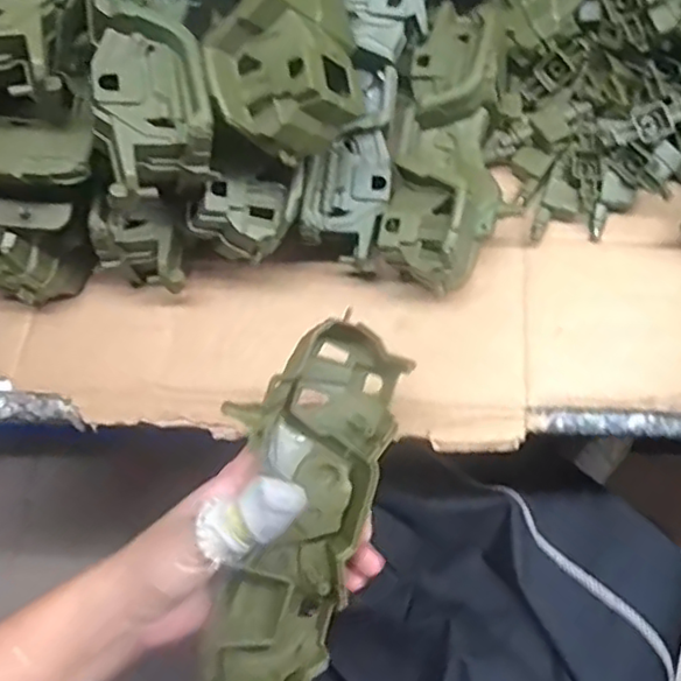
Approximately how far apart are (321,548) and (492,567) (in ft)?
0.794

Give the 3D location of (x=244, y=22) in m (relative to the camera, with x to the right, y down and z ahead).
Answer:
(-0.046, -0.155, 0.333)

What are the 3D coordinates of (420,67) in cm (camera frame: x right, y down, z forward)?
(5.2, -17.6, 43.3)

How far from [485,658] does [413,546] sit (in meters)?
0.098

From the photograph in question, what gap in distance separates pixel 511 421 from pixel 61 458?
105.0cm

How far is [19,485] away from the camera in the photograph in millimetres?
1283

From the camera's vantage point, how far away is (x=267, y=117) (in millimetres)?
340

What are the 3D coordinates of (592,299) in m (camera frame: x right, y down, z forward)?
(0.165, -0.028, 0.447)

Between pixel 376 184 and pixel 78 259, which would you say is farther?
pixel 78 259

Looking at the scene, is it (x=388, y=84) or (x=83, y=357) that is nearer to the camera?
(x=388, y=84)

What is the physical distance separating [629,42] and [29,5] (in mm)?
355

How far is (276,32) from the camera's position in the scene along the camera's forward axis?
0.339 m

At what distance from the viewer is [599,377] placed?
0.432m

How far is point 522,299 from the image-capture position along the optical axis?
0.453 metres

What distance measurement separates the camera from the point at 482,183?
0.419 meters

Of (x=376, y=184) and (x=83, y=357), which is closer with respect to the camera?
(x=376, y=184)

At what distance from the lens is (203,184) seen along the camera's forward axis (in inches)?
15.21

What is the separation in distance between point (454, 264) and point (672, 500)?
815 mm

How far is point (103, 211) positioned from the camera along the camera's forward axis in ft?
1.385

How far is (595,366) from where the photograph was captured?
434 millimetres

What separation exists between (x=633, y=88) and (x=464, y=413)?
255 millimetres
